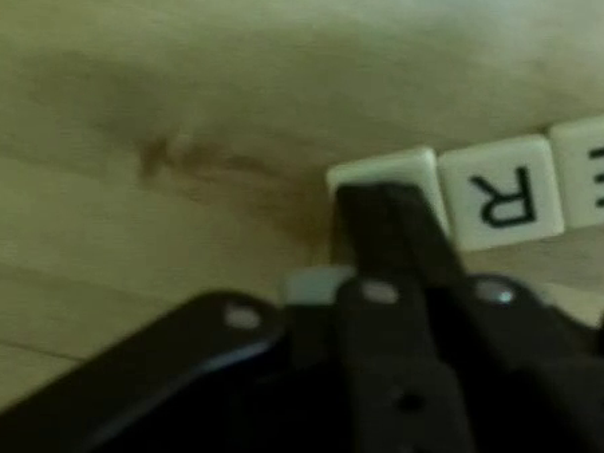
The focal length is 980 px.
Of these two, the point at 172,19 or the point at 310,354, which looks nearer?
the point at 310,354

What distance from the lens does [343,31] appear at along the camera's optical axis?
0.161m

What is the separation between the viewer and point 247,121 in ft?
0.558

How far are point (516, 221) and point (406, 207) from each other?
28 millimetres

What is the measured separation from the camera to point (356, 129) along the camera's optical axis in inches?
6.71

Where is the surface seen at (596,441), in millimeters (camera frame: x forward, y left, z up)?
(96, -27, -20)

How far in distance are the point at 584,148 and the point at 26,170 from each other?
9.8 centimetres

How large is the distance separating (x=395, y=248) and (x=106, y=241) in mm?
63

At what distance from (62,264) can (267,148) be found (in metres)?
0.047

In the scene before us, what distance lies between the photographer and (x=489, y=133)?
0.559ft

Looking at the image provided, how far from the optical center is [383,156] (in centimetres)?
17.3

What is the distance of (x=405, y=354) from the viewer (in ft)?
0.361

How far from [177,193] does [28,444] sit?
0.281 ft

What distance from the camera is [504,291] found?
0.431 feet

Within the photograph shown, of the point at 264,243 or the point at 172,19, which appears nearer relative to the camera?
the point at 172,19

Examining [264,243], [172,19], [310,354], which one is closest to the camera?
[310,354]

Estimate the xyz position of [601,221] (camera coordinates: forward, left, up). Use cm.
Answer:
(17.8, -5.1, 0.1)

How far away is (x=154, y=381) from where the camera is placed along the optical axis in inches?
4.22

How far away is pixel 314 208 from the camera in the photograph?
0.179m

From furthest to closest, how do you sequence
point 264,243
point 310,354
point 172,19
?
point 264,243 → point 172,19 → point 310,354

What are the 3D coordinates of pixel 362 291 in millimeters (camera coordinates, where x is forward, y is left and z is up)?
(130, -8, -8)

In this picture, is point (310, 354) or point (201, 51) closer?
point (310, 354)
